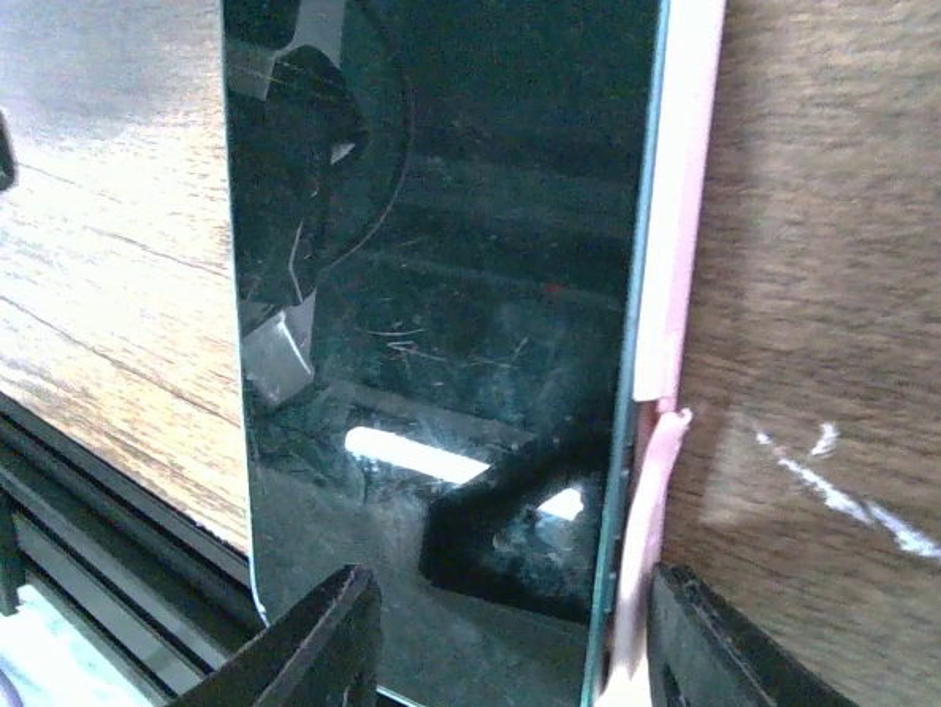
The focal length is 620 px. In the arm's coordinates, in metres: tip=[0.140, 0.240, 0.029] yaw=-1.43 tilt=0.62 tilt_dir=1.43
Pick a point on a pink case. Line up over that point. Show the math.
Pink case: at (702, 59)
Spot straight below the gripper: (514, 603)
Error right in the picture ≈ 0.020 m
Error up in the picture ≈ 0.075 m
Picture right, in the arm's axes = (cos(yaw), sin(yaw)) = (cos(-1.43), sin(-1.43)) = (0.140, -0.990)
Picture up, in the arm's axes = (-sin(yaw), cos(yaw)) = (0.990, 0.140)
Move = error right * picture right + error up * picture up = 0.020 * (0.140, -0.990) + 0.075 * (0.990, 0.140) = (0.077, -0.009) m
New position = tip + move = (0.140, 0.240) + (0.077, -0.009) = (0.217, 0.231) m
Distance to move = sqrt(0.077^2 + (-0.009)^2) = 0.078 m
Lined up already (within 0.02 m)? 0.078 >= 0.02, so no
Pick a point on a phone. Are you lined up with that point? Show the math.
Phone: at (441, 159)
Spot straight below the gripper: (514, 603)
Error right in the picture ≈ -0.011 m
Error up in the picture ≈ 0.065 m
Picture right, in the arm's axes = (cos(yaw), sin(yaw)) = (cos(-1.43), sin(-1.43)) = (0.140, -0.990)
Picture up, in the arm's axes = (-sin(yaw), cos(yaw)) = (0.990, 0.140)
Move = error right * picture right + error up * picture up = -0.011 * (0.140, -0.990) + 0.065 * (0.990, 0.140) = (0.063, 0.020) m
New position = tip + move = (0.140, 0.240) + (0.063, 0.020) = (0.203, 0.260) m
Distance to move = sqrt(0.063^2 + 0.020^2) = 0.066 m
Lined up (within 0.02 m)? 0.066 >= 0.02, so no
